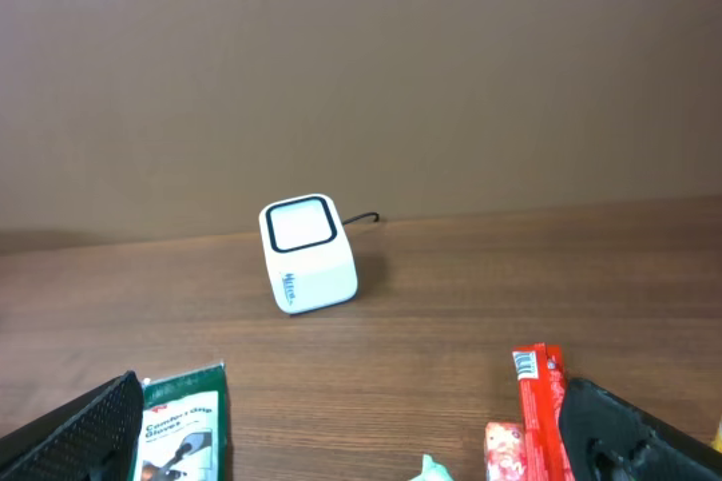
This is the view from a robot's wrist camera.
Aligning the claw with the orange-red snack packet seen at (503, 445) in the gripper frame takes 8.9 centimeters right and 14.6 centimeters down.
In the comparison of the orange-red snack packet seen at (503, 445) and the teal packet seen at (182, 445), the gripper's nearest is the orange-red snack packet.
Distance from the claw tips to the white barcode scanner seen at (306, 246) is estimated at 36.9 centimeters.
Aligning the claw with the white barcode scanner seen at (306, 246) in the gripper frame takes 4.9 centimeters left and 12.6 centimeters down.
